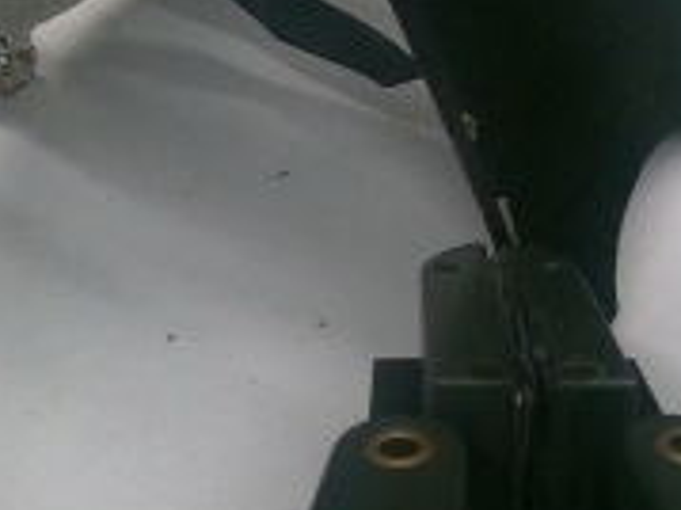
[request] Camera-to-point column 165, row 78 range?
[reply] Approx. 7 inches.
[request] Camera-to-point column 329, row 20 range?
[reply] Approx. 6 inches.
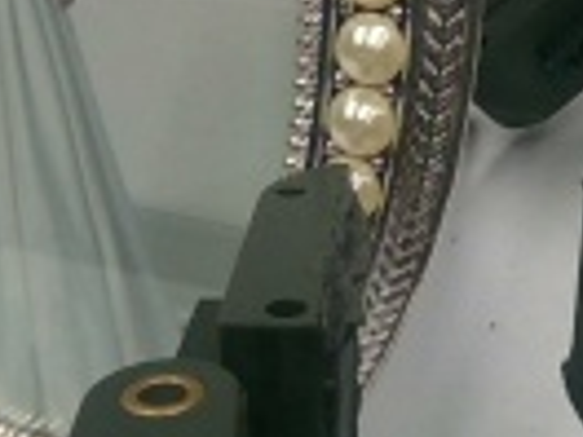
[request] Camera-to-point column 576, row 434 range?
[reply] Approx. 6 inches.
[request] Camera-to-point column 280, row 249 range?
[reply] Approx. 4 inches.
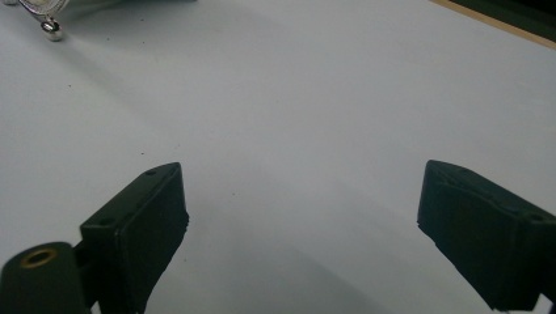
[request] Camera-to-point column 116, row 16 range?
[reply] Approx. 9 inches.
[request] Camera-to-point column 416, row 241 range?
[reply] Approx. 6 inches.
